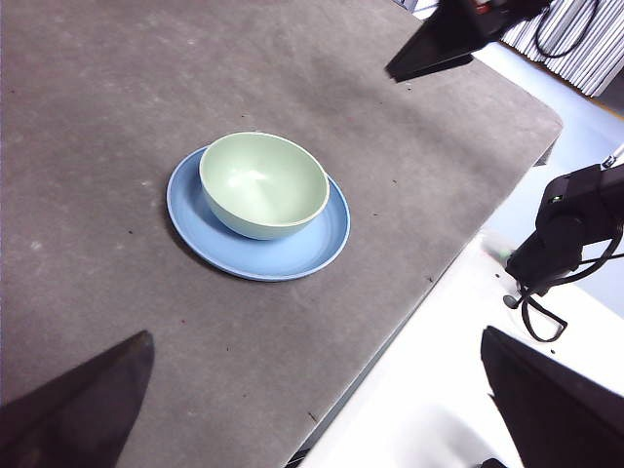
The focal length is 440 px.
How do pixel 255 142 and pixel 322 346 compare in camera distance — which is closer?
pixel 322 346

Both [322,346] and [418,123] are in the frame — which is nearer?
[322,346]

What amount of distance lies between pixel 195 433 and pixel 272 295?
143mm

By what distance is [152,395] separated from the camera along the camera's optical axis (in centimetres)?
35.2

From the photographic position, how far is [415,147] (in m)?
0.684

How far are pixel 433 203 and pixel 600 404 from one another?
21.54 inches

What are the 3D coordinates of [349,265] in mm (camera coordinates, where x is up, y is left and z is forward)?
(-35, -34, 498)

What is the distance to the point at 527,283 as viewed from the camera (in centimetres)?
54.3

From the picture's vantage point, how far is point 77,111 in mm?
521

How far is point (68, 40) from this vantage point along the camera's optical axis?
59.7 cm

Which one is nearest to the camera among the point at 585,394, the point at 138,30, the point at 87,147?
the point at 585,394

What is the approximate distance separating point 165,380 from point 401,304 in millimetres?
251

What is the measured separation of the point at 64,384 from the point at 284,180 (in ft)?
1.440

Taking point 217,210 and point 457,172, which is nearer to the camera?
point 217,210

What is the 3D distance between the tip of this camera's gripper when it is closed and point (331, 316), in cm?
32.9

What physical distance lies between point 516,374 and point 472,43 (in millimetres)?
394

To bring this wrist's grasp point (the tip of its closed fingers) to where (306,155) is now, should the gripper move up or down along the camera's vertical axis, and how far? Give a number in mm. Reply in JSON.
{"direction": "up", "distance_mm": 121}

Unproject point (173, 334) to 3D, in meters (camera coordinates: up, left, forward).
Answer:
(-0.087, 0.127, 0.387)

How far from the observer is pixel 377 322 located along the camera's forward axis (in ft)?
1.508

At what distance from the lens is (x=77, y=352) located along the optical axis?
355 mm

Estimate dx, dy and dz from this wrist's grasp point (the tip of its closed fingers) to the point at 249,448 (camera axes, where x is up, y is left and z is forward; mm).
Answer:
(-139, 56, 227)

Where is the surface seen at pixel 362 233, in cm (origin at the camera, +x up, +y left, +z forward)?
(0.1, -5.2, 53.5)

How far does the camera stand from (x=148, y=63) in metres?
0.617

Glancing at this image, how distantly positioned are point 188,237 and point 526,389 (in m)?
0.382

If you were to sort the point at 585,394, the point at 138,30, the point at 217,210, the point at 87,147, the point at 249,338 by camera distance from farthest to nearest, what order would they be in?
the point at 138,30, the point at 87,147, the point at 217,210, the point at 249,338, the point at 585,394

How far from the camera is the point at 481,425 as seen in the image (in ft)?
1.407

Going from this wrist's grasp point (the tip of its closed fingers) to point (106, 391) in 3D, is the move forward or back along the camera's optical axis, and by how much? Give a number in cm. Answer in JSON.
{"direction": "back", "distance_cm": 2.4}
